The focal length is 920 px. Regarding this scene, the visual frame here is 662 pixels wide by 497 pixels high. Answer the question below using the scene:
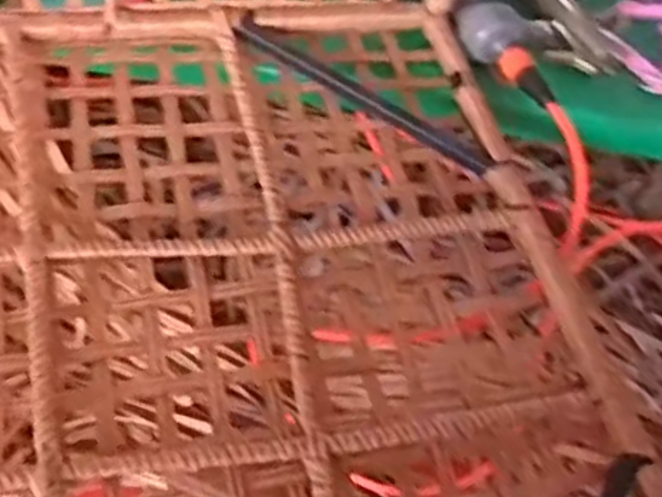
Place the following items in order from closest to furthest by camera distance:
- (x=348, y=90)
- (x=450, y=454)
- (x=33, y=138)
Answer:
(x=450, y=454) → (x=33, y=138) → (x=348, y=90)

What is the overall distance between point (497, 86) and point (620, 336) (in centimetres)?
53.3

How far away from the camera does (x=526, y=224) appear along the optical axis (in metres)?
0.73

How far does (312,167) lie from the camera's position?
749 millimetres

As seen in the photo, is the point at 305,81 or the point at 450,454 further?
the point at 305,81

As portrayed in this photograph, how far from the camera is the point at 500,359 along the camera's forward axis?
676mm

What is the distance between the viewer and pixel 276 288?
2.166 feet

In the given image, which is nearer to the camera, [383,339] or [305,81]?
[383,339]

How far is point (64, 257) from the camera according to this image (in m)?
0.63

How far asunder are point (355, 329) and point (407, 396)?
0.06m

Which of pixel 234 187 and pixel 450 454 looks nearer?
pixel 450 454

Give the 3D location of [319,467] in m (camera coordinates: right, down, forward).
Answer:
(-0.008, 0.134, 0.590)

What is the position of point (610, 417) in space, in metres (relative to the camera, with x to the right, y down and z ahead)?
(0.190, 0.114, 0.660)

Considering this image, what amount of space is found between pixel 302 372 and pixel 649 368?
2.456ft

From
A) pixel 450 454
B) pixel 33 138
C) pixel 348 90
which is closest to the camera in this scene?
pixel 450 454

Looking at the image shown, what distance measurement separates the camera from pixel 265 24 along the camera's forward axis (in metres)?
0.81

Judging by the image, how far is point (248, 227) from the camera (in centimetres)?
69.6

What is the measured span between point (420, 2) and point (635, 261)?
0.69 meters

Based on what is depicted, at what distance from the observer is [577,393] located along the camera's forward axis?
664 mm

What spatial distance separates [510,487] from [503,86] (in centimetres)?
37.3

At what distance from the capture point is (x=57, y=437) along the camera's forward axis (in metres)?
0.57

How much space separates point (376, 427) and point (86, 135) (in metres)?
0.32

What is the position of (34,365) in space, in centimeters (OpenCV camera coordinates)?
(-18.9, 7.4, 58.8)
